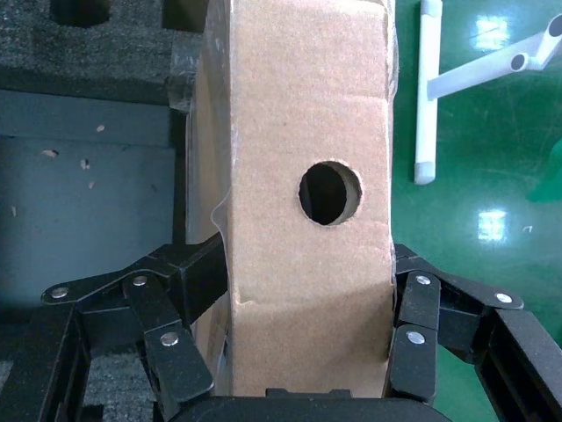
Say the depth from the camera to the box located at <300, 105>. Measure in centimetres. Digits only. 11.3
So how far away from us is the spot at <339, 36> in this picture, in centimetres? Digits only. 11.5
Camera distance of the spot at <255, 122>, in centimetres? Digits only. 11.0
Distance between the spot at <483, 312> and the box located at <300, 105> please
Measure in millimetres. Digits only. 77
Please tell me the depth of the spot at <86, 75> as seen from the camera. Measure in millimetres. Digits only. 298
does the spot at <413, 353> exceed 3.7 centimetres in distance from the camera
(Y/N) Y.
